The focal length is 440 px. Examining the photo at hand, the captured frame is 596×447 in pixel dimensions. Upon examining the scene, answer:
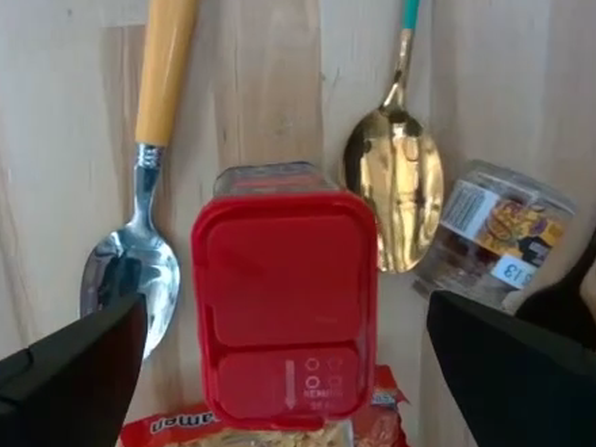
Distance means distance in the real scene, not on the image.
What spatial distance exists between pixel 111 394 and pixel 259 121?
0.409 ft

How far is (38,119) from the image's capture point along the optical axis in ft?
0.55

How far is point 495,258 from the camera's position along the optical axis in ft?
0.53

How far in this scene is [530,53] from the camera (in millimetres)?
186

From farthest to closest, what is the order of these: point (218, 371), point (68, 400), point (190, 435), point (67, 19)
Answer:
point (190, 435), point (67, 19), point (218, 371), point (68, 400)

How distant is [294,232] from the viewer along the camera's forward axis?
10.8 cm

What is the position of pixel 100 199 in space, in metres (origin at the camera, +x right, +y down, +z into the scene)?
(-0.084, -0.010, 0.179)

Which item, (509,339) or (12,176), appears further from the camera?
(12,176)

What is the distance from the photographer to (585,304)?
0.21 meters

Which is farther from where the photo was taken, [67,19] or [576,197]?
[576,197]

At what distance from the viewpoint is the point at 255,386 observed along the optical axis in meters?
0.12

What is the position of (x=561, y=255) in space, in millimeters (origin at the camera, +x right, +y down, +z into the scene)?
(116, 14, 208)

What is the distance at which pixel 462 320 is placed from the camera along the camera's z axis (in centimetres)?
9.6

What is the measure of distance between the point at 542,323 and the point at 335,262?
0.14 metres

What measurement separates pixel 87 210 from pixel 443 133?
6.04 inches

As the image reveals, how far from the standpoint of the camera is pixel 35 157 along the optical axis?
0.564 ft

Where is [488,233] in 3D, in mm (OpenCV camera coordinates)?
(66, 4, 162)

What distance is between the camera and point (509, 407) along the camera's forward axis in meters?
0.08

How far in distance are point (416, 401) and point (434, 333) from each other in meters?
0.13

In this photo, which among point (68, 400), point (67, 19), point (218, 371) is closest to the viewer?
point (68, 400)

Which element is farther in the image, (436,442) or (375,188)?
(436,442)

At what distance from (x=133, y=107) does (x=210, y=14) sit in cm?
4.7

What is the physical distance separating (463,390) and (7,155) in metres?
0.18
